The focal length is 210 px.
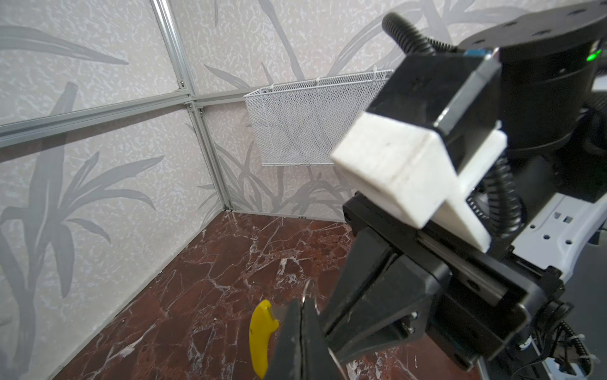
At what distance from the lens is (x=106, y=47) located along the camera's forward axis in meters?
0.488

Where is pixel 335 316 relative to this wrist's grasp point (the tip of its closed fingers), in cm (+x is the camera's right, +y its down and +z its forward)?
(1.9, 1.4, 2.2)

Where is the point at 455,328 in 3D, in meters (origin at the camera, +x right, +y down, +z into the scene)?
(0.088, 0.075, 0.122)

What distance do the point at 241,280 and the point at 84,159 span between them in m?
0.422

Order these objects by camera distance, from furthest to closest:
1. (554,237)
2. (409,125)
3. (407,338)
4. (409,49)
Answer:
(554,237) > (407,338) > (409,49) > (409,125)

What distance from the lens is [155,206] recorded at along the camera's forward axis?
61.0cm

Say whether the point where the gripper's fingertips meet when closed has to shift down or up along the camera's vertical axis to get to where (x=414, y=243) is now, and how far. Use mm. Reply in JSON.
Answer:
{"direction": "up", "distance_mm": 23}

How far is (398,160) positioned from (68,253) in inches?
25.62

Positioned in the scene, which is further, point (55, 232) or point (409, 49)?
point (55, 232)

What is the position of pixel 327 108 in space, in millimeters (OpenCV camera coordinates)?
(62, -190, 536)

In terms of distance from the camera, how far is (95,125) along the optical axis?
0.473 m

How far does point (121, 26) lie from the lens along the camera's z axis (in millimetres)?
511

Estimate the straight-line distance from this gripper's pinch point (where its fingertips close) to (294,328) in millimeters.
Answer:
20

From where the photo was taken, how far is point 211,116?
71.3 centimetres

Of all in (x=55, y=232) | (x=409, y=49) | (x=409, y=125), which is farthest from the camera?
(x=55, y=232)

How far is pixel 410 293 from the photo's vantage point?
0.334 feet

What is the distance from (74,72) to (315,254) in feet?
2.122

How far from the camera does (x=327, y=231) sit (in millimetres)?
626

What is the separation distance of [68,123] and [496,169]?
0.638 metres

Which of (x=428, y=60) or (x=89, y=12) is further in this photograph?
(x=89, y=12)

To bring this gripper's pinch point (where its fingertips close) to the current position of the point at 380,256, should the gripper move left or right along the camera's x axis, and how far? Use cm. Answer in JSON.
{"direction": "right", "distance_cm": 4.5}

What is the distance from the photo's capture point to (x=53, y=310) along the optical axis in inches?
16.56

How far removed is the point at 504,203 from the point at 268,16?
62.5 centimetres

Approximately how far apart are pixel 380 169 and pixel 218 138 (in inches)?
30.24

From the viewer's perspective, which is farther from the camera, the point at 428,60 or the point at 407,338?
the point at 407,338

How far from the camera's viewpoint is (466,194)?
7.6 cm

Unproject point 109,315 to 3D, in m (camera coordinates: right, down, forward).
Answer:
(-0.443, 0.272, 0.488)
